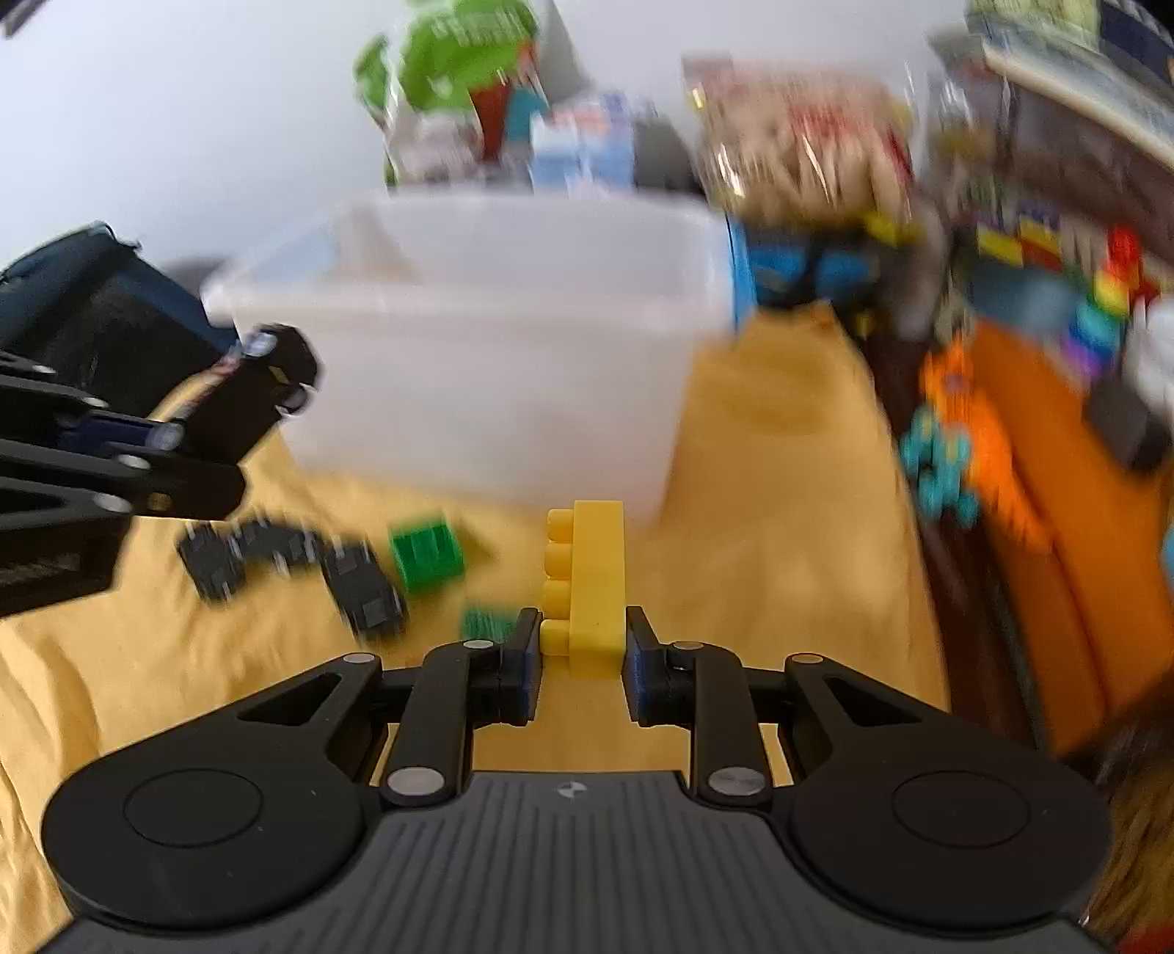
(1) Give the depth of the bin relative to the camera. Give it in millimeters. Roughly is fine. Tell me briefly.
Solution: Maybe 231 millimeters.
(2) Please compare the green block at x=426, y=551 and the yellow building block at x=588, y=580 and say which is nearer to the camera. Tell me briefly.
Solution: The yellow building block, I think.
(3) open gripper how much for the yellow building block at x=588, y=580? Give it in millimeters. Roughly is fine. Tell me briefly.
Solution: Close to 20 millimeters.
